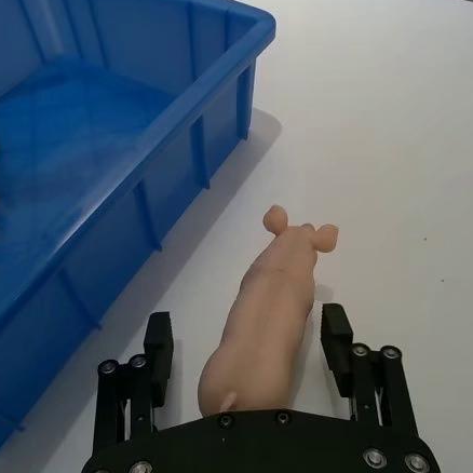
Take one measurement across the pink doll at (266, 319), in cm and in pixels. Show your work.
Physical size ≈ 2.7 cm
Opposite edges: (231, 307), (304, 332)
Size in the image = √((304 - 231)² + (332 - 307)²) = 77 px
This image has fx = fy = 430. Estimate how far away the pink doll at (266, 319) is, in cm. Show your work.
Distance = focal length · physical size / size in the image = 430 · 2.7 / 77 = 15.1 cm
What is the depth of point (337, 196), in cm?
24.8
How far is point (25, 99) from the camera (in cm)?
28.0
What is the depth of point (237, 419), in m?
0.111
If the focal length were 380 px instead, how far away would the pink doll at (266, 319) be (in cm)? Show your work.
Distance = focal length · physical size / size in the image = 380 · 2.7 / 77 = 13.3 cm
